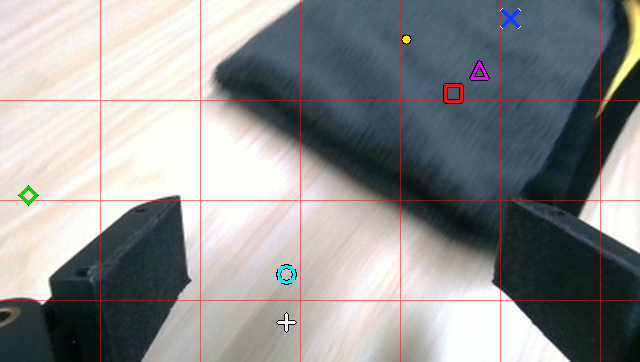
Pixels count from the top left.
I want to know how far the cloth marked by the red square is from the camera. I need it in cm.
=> 18 centimeters
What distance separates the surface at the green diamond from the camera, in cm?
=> 14 centimeters
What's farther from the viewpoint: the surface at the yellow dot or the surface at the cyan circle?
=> the surface at the yellow dot
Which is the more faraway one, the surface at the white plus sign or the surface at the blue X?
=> the surface at the blue X
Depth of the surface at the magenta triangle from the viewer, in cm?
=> 19 centimeters
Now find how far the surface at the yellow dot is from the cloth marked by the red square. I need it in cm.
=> 4 centimeters
